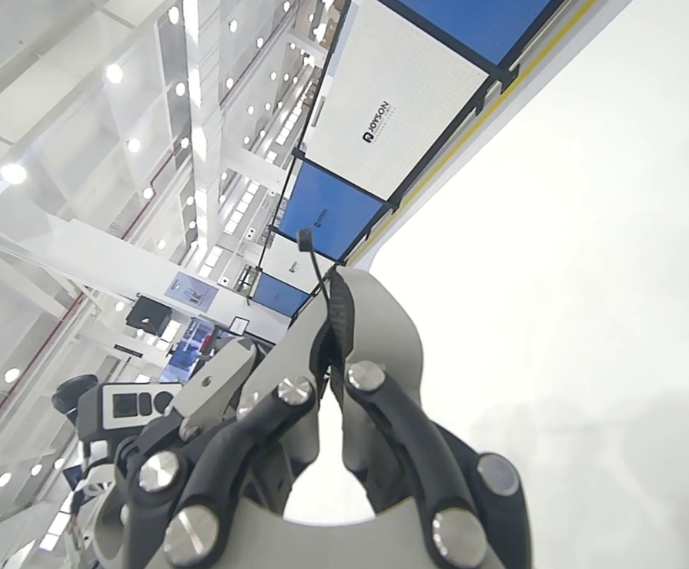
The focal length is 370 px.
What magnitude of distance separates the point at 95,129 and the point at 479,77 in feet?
15.799

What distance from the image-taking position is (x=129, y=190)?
5.492 meters

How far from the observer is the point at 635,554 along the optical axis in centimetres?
13.6

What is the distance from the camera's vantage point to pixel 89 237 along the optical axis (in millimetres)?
4033

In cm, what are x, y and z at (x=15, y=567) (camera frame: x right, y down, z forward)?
(-453.0, 392.0, 446.7)

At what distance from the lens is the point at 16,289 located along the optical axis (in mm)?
4416

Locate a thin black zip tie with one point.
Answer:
[311,252]

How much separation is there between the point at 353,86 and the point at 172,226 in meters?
5.086

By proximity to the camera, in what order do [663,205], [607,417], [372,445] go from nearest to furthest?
[372,445]
[607,417]
[663,205]

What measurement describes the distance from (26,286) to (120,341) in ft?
5.667

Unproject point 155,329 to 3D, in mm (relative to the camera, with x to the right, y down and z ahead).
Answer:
(-2401, 575, 4383)

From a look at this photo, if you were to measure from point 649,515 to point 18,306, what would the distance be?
6.468 m

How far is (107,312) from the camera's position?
228.70 inches

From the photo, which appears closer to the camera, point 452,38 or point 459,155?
point 452,38

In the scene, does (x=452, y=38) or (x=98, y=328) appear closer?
(x=452, y=38)

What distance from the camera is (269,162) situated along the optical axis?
6341mm

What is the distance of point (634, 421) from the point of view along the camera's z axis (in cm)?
16.0

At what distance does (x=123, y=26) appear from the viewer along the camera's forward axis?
13.555ft
